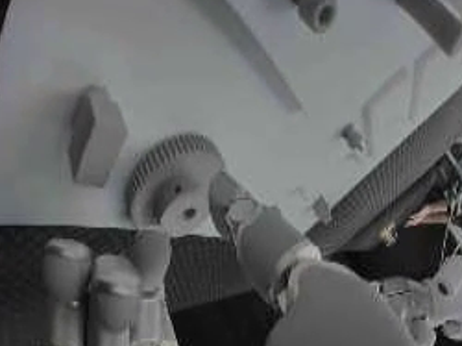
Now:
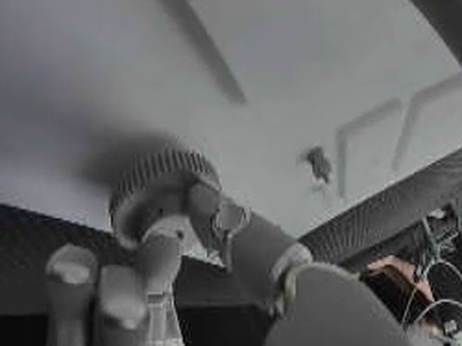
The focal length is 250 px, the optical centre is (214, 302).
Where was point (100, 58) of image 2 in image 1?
[203, 101]
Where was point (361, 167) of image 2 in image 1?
[385, 128]
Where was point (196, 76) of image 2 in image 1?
[265, 99]
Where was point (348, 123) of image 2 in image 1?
[369, 98]
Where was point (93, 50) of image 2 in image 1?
[199, 97]
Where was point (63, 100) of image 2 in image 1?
[176, 136]
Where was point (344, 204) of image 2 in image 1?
[374, 161]
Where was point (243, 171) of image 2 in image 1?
[295, 158]
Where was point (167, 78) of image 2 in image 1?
[246, 106]
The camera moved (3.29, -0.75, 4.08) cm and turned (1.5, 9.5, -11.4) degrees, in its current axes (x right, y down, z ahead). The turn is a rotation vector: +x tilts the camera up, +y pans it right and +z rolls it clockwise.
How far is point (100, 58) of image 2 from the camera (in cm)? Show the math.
Match in image 1: (203, 101)
Lens distortion: too large to triangulate
Depth ≈ 6.7 cm
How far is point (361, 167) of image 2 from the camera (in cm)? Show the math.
Match in image 1: (385, 128)
Lens distortion: too large to triangulate
Depth ≈ 18.4 cm
